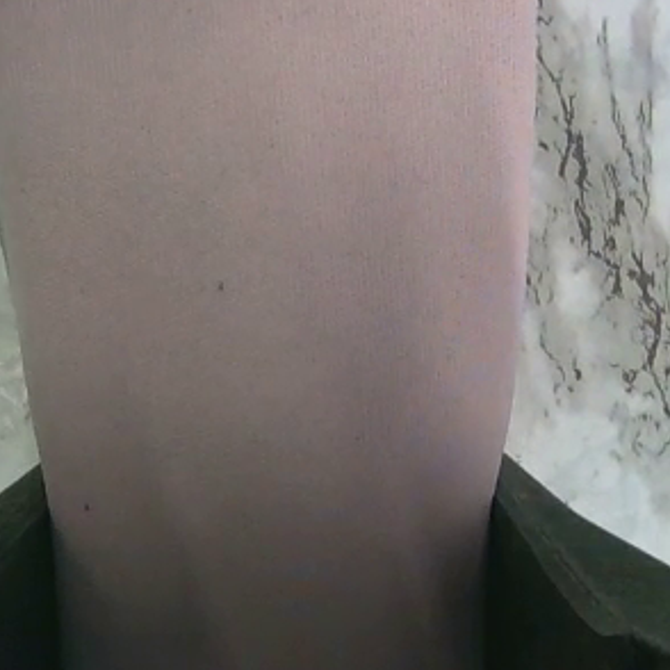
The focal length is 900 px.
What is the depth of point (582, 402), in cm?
17.3
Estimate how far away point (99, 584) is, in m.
0.111
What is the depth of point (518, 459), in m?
0.174
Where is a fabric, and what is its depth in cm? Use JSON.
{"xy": [256, 12], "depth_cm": 9.7}
